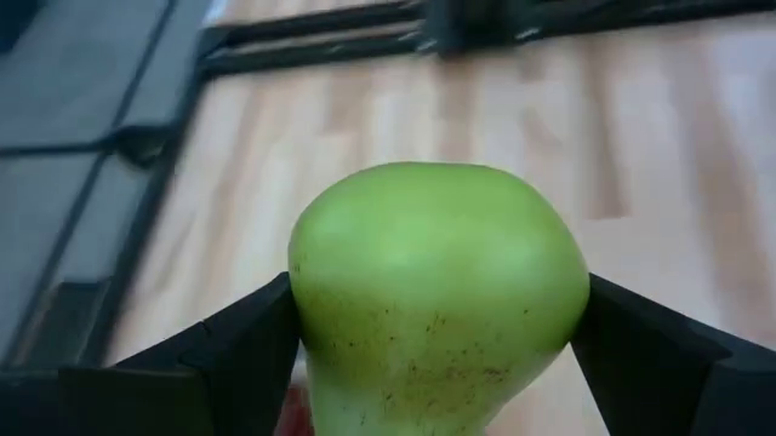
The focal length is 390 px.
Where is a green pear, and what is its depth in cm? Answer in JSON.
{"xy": [438, 285], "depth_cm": 7.5}
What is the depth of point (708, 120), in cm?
34.5
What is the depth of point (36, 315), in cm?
44.1
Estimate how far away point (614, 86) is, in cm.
38.2
